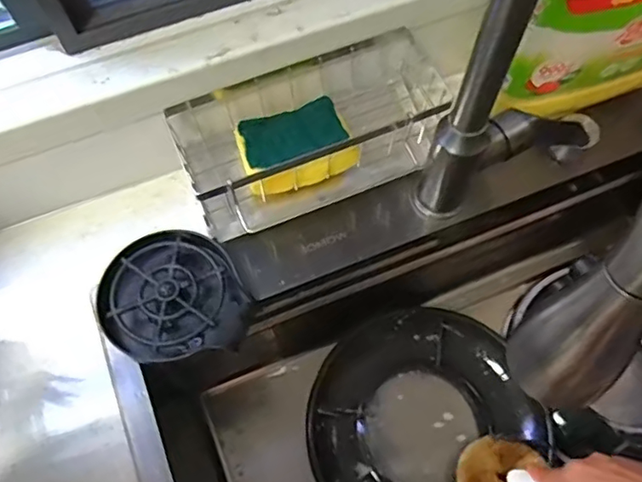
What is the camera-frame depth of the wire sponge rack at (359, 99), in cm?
52.7
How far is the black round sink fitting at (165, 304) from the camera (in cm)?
50.5
